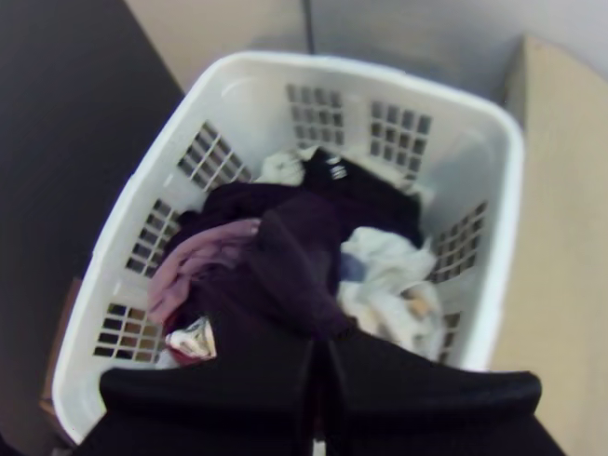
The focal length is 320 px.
[request] What's the depth of the white basket at (504, 216) in this frame (cm)?
[reply] 25.1cm
[request] Estimate the camera's range to the spot at (440, 130). Answer in cm.
[reply] 35.9cm
[request] Calculate the distance from the spot at (433, 142) to the spot at (416, 319). Answer in cm.
[reply] 22.9cm
[request] So how far away from us is the spot at (433, 142) in this picture (cm)?
[reply] 37.9cm
[request] Measure the white basket at (504, 216) to the spot at (223, 115), straight line. Answer in cm.
[reply] 36.8cm
[request] Between the spot at (430, 170) and the spot at (70, 360), how far is it (cm)?
[reply] 52.2cm
